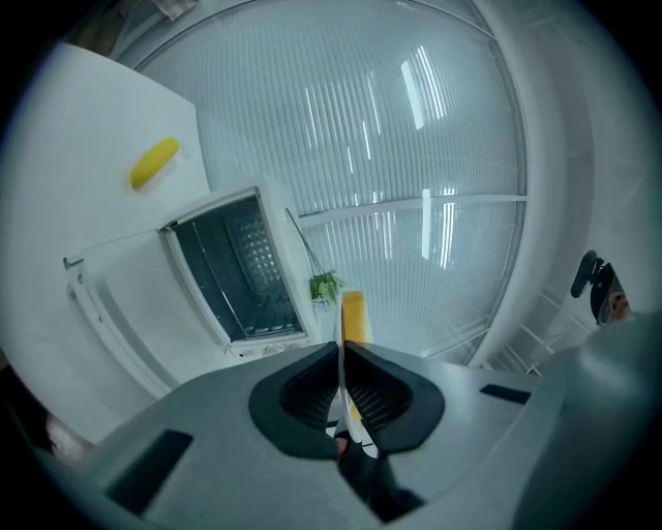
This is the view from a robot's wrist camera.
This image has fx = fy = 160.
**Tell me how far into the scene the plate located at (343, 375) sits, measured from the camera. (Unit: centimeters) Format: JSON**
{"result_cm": 9.9}

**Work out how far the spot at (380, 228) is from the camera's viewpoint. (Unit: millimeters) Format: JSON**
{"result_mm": 567}

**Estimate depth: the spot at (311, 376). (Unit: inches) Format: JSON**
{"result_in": 2.8}

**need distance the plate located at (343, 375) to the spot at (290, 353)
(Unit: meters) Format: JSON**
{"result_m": 0.045}

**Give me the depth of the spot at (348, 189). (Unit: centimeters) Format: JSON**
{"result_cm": 49.7}

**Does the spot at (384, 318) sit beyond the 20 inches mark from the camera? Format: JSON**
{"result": true}

